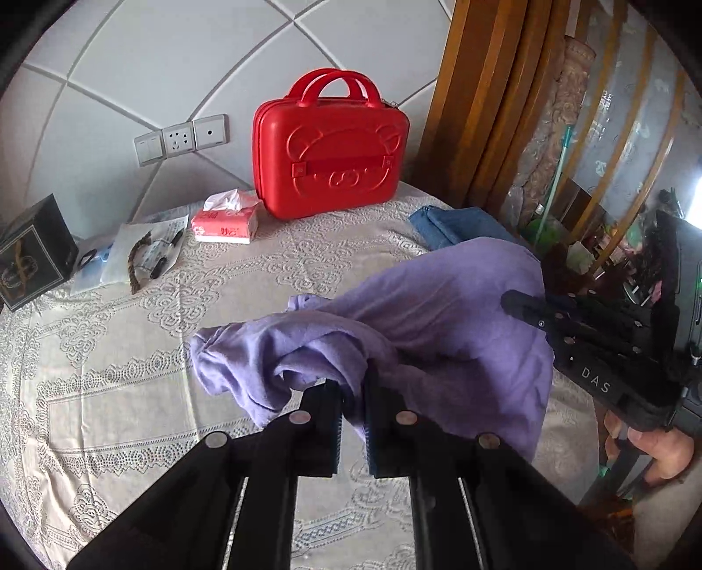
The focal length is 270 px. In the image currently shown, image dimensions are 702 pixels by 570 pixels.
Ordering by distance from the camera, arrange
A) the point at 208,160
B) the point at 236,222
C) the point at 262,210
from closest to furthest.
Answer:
the point at 236,222, the point at 262,210, the point at 208,160

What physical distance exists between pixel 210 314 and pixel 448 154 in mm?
843

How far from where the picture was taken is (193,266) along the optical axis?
42.9 centimetres

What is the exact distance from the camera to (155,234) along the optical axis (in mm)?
457

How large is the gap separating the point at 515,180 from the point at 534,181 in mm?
131

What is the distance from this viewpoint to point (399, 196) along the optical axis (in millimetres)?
656

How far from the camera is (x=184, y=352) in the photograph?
0.33m

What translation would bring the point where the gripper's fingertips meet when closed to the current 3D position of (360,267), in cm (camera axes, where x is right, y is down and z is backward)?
(1.9, -8.7, -34.7)

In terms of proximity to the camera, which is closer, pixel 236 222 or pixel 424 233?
pixel 236 222

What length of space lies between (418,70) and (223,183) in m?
0.70

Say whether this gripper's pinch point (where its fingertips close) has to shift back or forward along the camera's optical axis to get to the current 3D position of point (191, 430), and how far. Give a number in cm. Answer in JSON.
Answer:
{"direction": "forward", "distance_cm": 13.6}

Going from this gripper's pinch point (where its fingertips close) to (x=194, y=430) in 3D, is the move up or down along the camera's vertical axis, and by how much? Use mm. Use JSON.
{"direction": "down", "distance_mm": 134}

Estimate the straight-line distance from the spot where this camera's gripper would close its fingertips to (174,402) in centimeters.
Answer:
29.9

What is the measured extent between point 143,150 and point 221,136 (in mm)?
225

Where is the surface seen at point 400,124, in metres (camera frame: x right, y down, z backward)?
(0.098, -0.340, -0.447)

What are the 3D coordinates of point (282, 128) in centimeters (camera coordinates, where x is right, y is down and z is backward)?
(-11.0, -27.2, -36.5)

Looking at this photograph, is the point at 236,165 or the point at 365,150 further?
the point at 236,165

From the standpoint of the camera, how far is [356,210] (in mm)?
588

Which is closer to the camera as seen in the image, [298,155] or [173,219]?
[298,155]

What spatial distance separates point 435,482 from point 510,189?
1295mm

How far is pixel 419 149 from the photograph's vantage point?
0.79 metres

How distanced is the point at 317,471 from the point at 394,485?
276 mm

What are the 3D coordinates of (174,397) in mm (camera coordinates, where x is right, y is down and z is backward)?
(-237, 136, -287)

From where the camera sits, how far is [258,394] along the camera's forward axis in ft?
0.33

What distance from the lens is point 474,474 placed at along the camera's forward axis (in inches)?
2.12

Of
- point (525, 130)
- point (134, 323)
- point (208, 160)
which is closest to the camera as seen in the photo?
point (134, 323)

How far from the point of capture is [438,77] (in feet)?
2.09
